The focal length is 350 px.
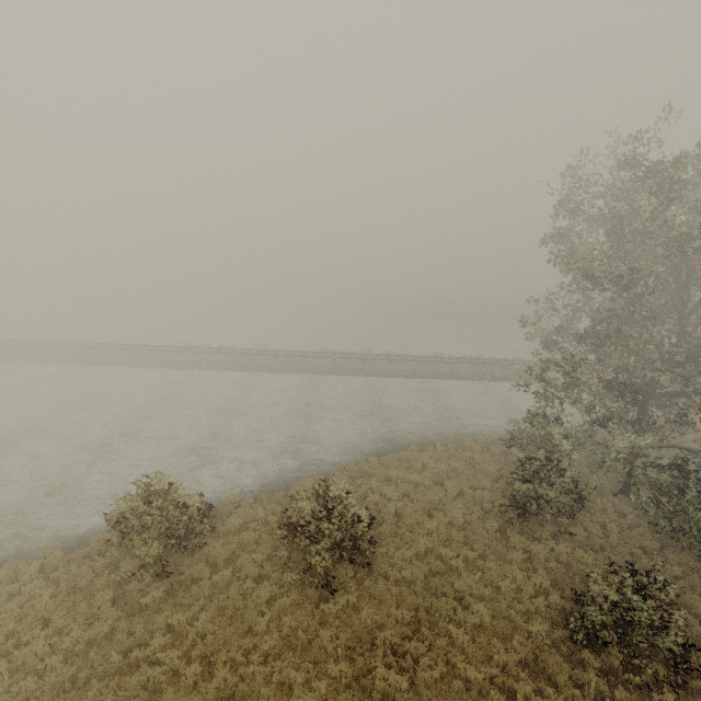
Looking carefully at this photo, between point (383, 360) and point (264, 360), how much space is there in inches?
448

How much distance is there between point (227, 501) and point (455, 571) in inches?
356

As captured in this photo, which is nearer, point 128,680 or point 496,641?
point 128,680

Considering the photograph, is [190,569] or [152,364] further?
[152,364]

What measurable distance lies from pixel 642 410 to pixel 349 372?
21.0m

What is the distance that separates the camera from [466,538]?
13617mm

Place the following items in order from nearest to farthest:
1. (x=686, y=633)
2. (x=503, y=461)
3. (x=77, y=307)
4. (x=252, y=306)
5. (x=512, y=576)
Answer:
(x=686, y=633) < (x=512, y=576) < (x=503, y=461) < (x=77, y=307) < (x=252, y=306)

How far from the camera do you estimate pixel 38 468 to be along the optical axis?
1680 cm

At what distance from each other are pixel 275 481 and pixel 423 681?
9770 mm

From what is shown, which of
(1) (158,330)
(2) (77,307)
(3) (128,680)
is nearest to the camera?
(3) (128,680)

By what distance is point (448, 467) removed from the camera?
17.8 metres

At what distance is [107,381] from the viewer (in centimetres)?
2809

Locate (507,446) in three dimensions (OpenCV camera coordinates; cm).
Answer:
(802, 489, 1788)

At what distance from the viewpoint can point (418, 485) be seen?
16547mm

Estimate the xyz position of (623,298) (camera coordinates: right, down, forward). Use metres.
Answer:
(10.69, -2.04, 13.71)

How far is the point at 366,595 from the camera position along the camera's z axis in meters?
11.0

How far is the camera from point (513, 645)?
9.71 meters

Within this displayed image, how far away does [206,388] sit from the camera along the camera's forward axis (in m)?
27.6

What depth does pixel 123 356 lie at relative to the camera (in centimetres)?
3155

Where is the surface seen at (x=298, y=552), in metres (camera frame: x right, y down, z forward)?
(-1.82, 7.07, 12.27)

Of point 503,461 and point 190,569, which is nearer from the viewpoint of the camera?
point 190,569

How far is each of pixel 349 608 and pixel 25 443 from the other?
19565 mm
